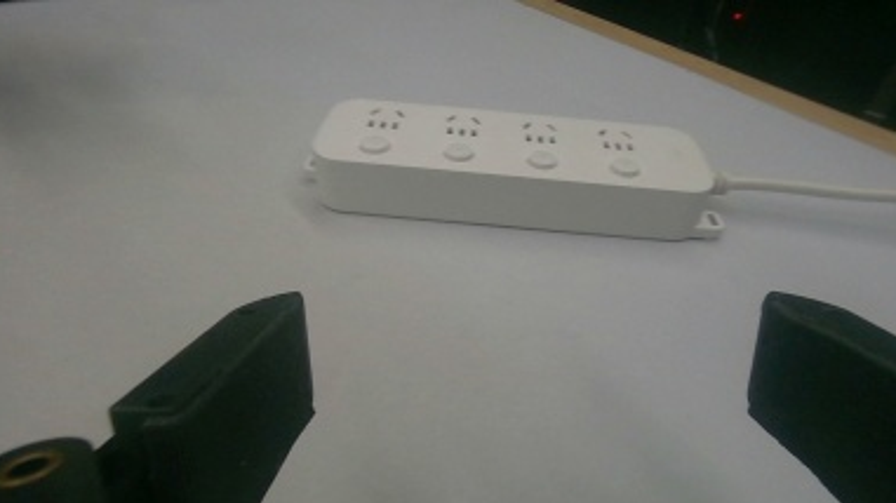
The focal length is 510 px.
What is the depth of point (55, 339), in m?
0.194
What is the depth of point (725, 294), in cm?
24.5
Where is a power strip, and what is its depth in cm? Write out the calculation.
Position in the image: (419, 161)
Edges: (315, 152), (710, 187)
Span in the image = sqrt((710 - 315)^2 + (187 - 152)^2) = 397 px
Actual span: about 19.3 cm
Distance = focal length * actual span / span in the image = 510 * 19.3 / 397 = 24.8 cm
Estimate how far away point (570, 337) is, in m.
0.217
